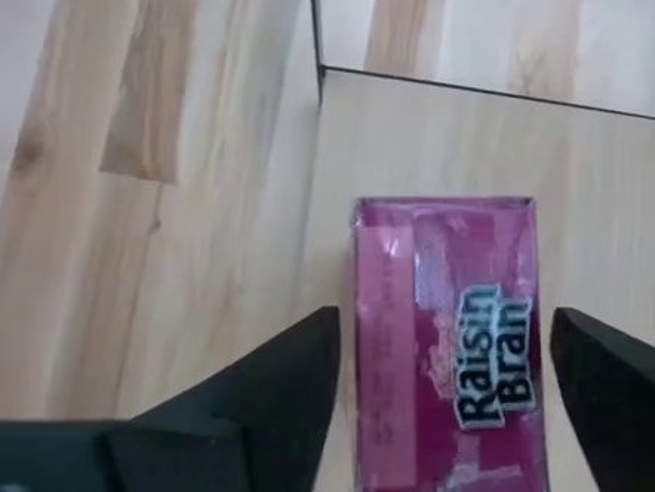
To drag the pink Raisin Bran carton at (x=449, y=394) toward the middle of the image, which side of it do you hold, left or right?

left

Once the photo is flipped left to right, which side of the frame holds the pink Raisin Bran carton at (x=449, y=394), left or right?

left

